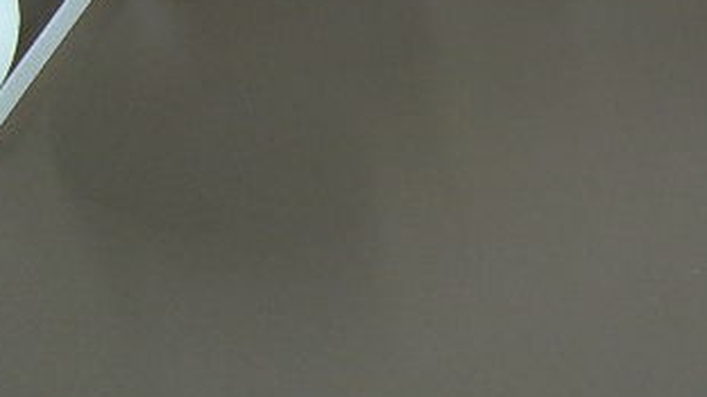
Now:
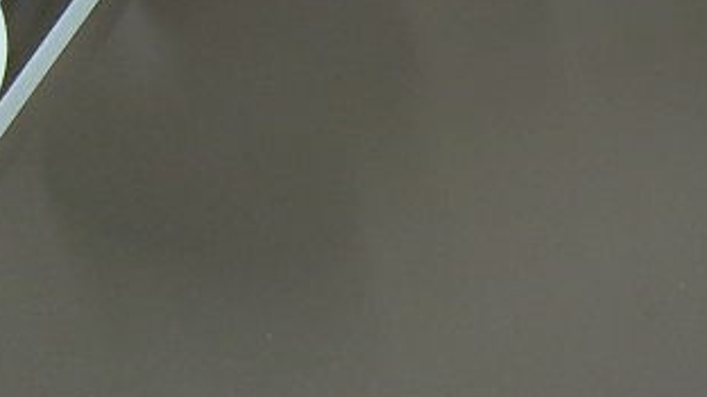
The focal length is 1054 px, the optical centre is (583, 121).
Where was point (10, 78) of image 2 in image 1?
[20, 52]
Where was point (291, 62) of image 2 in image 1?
[304, 40]
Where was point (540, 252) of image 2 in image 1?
[554, 236]
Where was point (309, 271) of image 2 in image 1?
[320, 251]
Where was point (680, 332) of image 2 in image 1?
[695, 319]
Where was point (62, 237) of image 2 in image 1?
[71, 213]
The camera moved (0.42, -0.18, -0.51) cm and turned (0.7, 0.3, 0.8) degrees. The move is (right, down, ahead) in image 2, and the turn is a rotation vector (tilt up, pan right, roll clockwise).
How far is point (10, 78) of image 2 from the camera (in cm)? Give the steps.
In image 1: (20, 52)
Lens distortion: small
Without the rotation = (20, 52) rotated by (-0.7, -0.3, -0.8) degrees = (12, 73)
Parallax in y = 73 - 78 = -5 px, too small to triangulate
Estimated depth ~ 39.9 cm
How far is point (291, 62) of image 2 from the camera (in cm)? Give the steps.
In image 1: (304, 40)
Lens distortion: small
Without the rotation = (304, 40) rotated by (-0.7, -0.3, -0.8) degrees = (297, 57)
Parallax in x = 297 - 291 = 6 px, too small to triangulate
Estimated depth ~ 40.4 cm
